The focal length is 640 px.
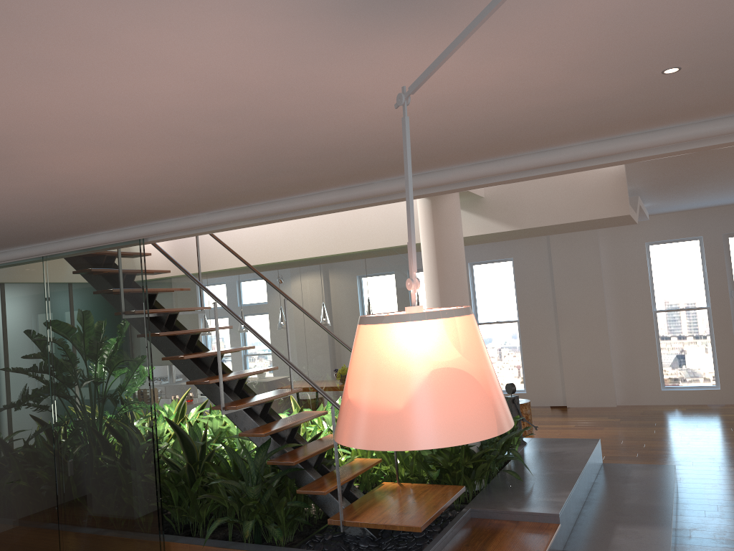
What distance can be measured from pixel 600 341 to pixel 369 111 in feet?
26.9

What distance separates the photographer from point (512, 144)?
2.65 metres

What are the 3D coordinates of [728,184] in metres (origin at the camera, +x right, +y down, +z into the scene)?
(3.85, -0.97, 6.77)

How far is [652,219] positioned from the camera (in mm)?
9148

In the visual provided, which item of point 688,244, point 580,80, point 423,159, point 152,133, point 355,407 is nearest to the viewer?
point 355,407

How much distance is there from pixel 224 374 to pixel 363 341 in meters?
3.42

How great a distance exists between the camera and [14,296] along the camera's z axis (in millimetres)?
4552

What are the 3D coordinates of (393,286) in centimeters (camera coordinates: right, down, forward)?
(24, 10, 593)

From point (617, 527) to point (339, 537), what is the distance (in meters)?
1.83

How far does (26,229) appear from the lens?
3691 millimetres

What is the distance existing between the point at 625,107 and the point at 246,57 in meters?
1.40

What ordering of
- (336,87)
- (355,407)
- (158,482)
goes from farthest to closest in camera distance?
(158,482) → (336,87) → (355,407)

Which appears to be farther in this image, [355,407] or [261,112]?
[261,112]

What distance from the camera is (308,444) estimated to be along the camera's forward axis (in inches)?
167

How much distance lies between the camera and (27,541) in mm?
4465

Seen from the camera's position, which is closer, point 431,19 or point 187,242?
point 431,19

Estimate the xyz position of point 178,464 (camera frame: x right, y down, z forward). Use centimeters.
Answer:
(-139, 140, 471)

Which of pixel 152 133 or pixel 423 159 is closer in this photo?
pixel 152 133

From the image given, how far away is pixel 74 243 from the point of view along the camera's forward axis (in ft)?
13.5

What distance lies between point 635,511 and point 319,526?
2.21 meters

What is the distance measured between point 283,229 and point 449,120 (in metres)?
4.24

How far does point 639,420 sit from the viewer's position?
819 cm

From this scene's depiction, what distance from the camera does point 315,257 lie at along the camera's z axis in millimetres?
6247
